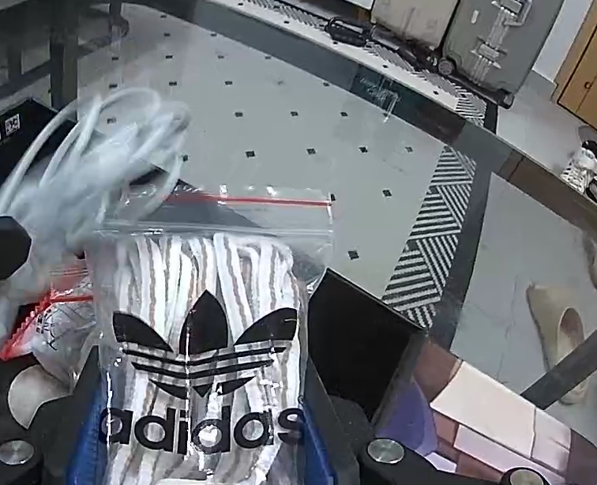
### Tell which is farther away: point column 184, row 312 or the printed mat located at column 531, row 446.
printed mat located at column 531, row 446

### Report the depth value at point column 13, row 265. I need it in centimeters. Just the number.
10.9

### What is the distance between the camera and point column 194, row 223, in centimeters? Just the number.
13.7

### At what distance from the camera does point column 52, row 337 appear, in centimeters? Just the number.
15.7

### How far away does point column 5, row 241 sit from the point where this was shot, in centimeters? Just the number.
10.4

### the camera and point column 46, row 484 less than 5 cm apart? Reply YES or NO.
NO.

